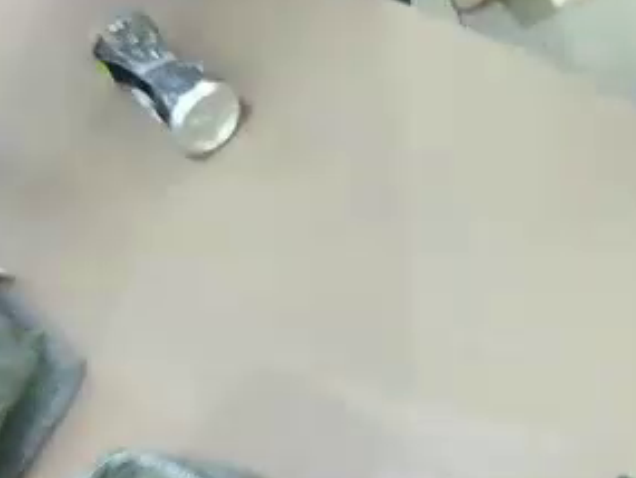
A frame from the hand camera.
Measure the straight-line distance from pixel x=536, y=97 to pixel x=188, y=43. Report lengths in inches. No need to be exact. 10
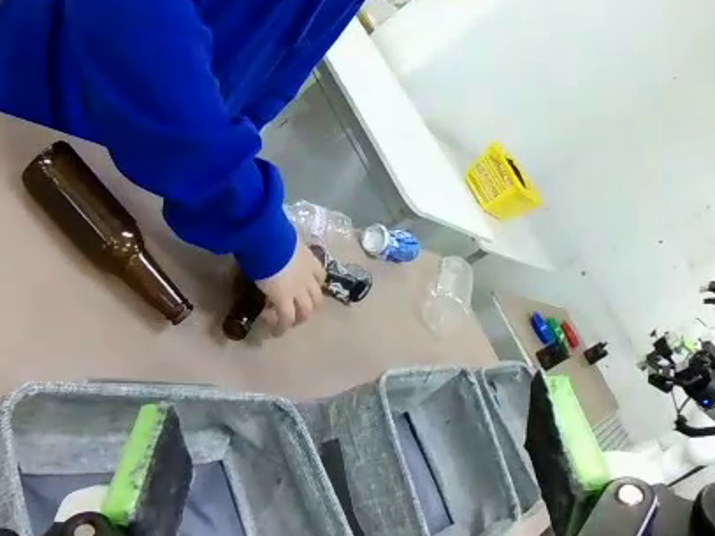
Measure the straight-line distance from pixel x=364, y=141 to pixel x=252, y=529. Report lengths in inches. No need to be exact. 46
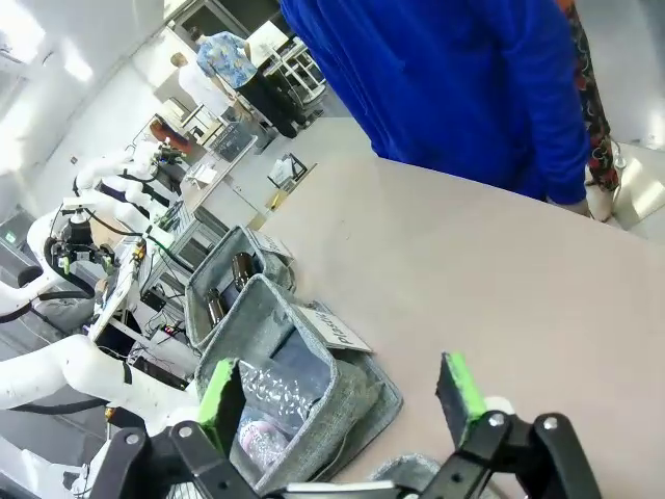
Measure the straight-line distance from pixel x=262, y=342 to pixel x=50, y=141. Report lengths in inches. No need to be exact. 192
